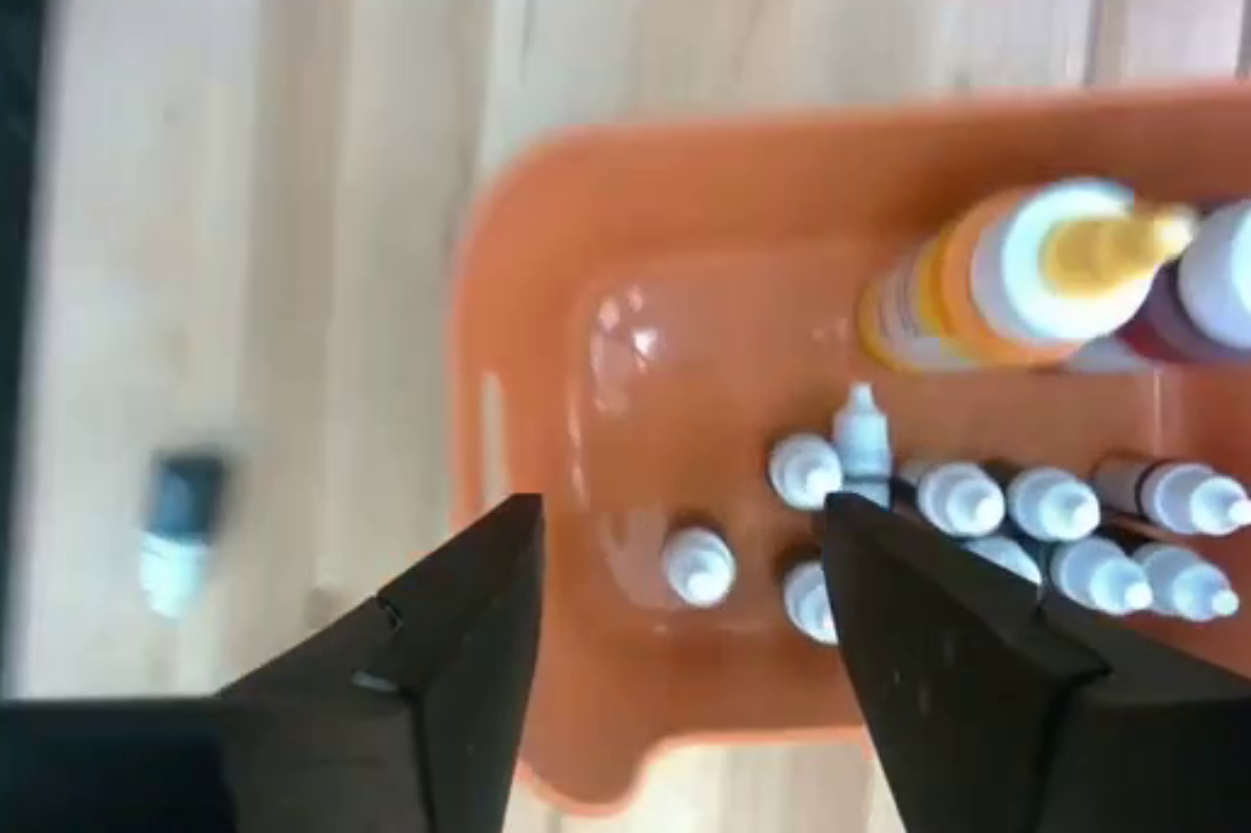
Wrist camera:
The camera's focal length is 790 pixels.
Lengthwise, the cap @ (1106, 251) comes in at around 24 mm.
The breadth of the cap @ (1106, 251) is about 11 mm.
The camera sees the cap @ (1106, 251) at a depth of 128 mm.
